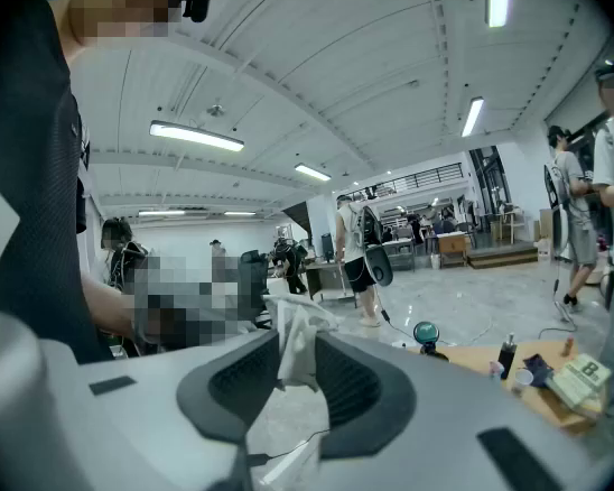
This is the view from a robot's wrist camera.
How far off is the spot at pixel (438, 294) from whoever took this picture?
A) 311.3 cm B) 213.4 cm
B
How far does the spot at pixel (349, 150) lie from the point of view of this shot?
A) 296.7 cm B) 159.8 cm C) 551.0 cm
A
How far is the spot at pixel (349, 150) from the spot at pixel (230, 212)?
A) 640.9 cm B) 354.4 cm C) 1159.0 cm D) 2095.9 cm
B
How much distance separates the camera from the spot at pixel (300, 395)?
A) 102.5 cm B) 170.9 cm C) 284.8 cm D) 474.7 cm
A
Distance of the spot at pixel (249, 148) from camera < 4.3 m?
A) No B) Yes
B
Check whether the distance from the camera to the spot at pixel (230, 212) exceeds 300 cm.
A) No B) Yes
B
